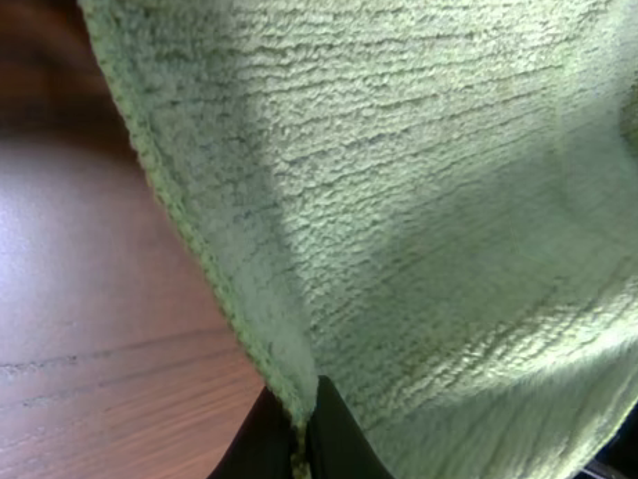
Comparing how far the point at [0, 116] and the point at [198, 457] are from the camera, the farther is the point at [198, 457].
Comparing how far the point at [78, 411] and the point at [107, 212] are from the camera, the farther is the point at [78, 411].
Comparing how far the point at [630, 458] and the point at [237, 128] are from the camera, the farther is the point at [630, 458].
